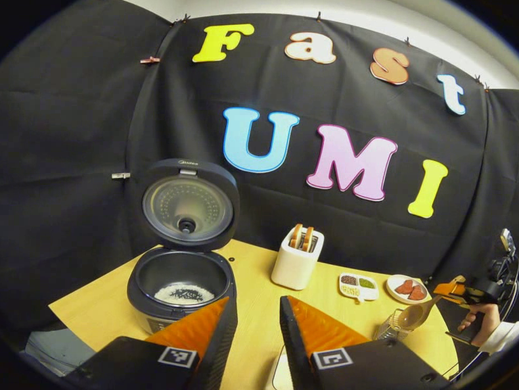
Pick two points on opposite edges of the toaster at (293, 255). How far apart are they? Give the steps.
True span ≈ 12.4 cm
Endpoints: (278, 250), (316, 263)
Apparent span = √((316 − 278)² + (263 − 250)²) = 40 px
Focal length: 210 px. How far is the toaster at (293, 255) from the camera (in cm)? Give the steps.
Depth = focal length × true span / apparent span = 210 × 12.4 / 40 = 65.1 cm
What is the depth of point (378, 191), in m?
0.82
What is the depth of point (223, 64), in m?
0.81
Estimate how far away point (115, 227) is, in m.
0.90
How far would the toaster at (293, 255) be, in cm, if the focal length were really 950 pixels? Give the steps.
Depth = focal length × true span / apparent span = 950 × 12.4 / 40 = 294.5 cm
